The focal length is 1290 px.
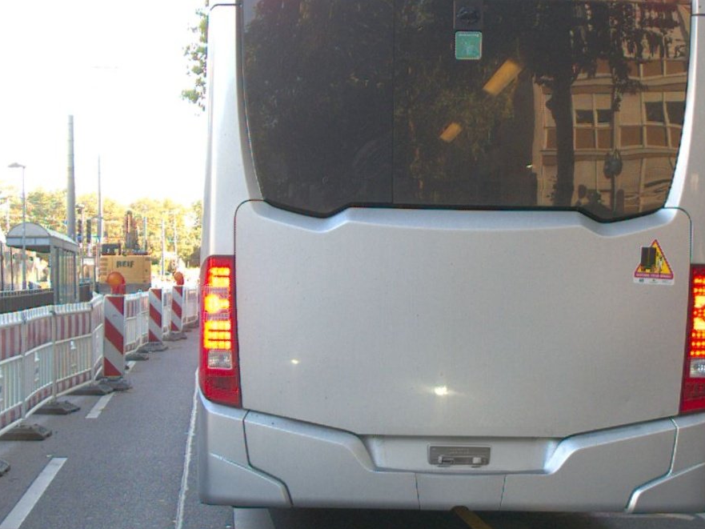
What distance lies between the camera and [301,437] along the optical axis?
6.08m

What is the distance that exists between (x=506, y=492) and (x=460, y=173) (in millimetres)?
1440

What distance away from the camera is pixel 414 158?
607cm

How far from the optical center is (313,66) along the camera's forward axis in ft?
19.9

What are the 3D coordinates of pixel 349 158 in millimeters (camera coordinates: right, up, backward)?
(-15, 478, -6075)

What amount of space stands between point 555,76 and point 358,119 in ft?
3.13

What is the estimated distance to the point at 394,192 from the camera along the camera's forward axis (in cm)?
605

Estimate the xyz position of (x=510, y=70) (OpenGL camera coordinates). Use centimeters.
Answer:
(74, 86, -602)

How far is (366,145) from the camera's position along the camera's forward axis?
6101mm

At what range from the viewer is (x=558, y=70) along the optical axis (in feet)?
20.0

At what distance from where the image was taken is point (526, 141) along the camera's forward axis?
6.07m

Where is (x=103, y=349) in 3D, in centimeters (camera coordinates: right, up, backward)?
(-342, -110, -1768)

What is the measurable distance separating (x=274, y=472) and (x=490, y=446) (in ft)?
3.33

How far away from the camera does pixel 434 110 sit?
6070mm

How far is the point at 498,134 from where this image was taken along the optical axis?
609 cm

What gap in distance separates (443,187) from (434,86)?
0.46m

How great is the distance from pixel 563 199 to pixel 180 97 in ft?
125

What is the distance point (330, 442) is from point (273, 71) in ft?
5.52
